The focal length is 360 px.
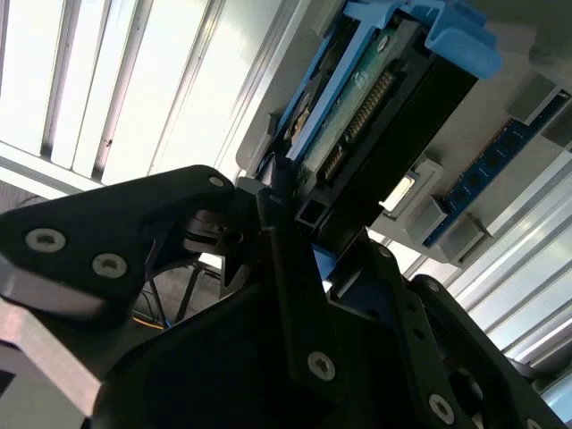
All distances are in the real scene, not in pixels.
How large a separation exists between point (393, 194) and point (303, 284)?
0.650ft

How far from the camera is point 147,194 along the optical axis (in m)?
0.09

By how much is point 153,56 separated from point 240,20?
2.52 inches

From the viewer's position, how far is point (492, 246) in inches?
12.19

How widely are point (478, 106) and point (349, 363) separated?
0.23 m

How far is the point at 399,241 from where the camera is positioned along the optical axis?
298mm

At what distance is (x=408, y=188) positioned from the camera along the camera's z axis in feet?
0.85

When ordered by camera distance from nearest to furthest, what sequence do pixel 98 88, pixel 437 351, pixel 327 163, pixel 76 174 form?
pixel 437 351 < pixel 327 163 < pixel 98 88 < pixel 76 174

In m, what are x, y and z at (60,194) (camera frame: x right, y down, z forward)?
(-0.186, -0.015, 0.292)

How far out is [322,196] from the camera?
105 millimetres

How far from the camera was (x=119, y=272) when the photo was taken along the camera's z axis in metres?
0.07

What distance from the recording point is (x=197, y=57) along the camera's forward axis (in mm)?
235

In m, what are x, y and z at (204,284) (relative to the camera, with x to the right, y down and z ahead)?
(-0.328, 0.295, 1.456)

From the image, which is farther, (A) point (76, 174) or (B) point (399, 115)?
(A) point (76, 174)

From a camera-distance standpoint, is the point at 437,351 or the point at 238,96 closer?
the point at 437,351

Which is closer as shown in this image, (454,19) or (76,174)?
(454,19)

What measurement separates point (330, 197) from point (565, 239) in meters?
0.30

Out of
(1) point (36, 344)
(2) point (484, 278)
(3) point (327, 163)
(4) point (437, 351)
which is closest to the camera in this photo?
(1) point (36, 344)

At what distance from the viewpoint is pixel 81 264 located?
65mm

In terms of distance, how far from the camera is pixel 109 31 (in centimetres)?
22.8

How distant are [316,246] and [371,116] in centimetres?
4.3

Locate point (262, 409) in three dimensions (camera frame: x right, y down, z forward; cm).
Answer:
(-0.4, 3.4, 6.0)

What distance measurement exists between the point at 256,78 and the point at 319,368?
0.22 m
